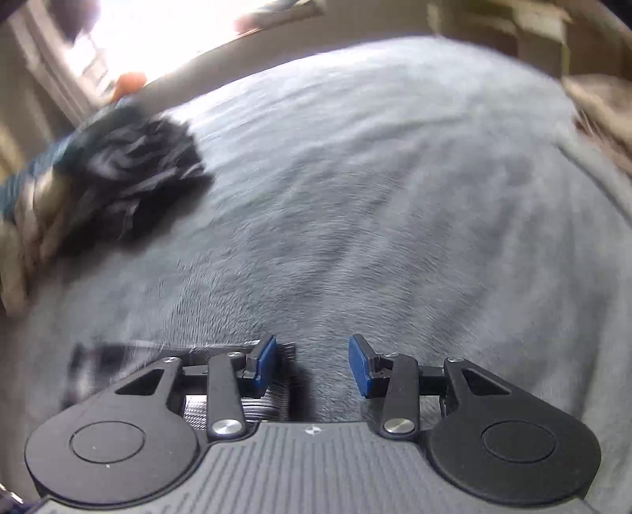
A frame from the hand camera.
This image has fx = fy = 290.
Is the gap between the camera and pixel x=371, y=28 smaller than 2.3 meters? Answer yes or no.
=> yes
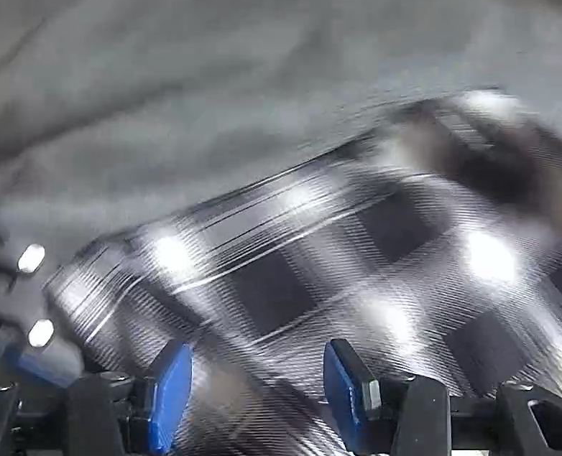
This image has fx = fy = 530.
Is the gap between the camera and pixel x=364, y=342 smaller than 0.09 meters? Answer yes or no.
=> no
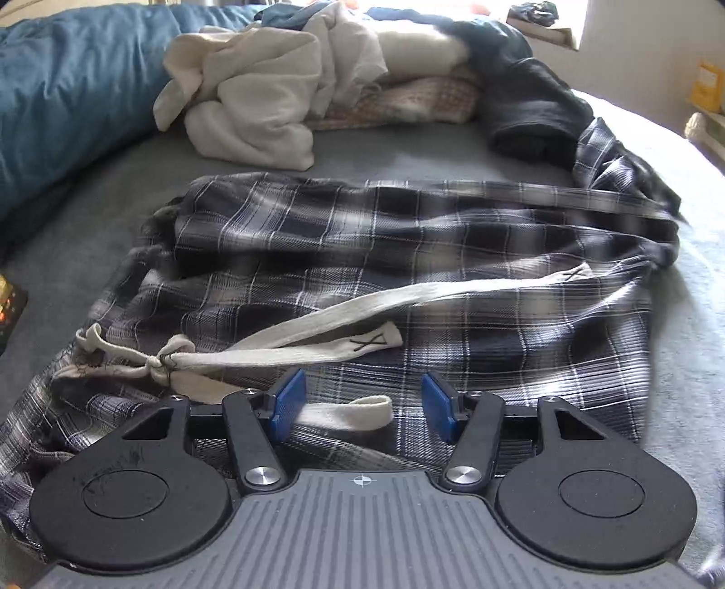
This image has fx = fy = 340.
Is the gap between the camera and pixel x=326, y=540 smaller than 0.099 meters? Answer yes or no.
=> yes
